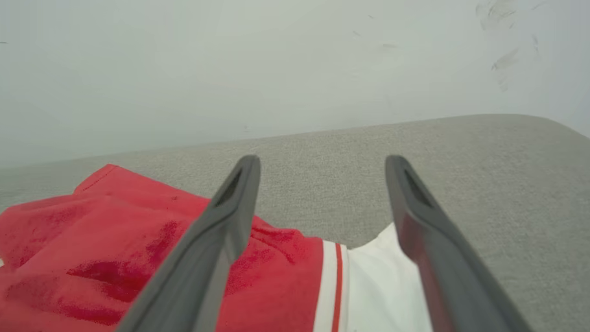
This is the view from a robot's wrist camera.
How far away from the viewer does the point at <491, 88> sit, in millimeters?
543 mm.
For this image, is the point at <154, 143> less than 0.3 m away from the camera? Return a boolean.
False
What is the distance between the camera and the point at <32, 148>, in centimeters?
65 cm.
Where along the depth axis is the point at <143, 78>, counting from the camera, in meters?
0.56 m.
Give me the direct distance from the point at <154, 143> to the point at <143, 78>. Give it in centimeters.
13 cm.
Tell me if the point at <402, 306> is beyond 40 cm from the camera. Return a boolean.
False
